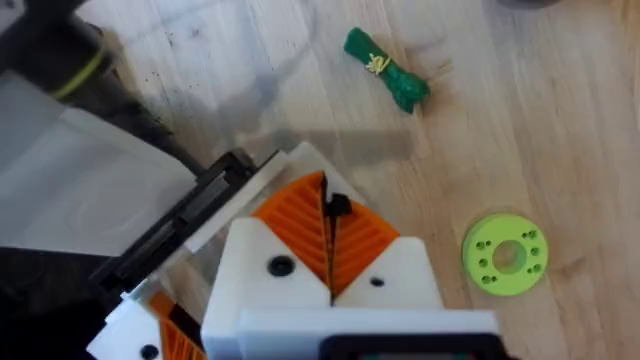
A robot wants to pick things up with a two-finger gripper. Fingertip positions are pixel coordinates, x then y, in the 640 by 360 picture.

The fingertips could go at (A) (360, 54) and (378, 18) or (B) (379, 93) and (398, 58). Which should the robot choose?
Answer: B

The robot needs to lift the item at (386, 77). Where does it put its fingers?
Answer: [[371, 87], [396, 53]]

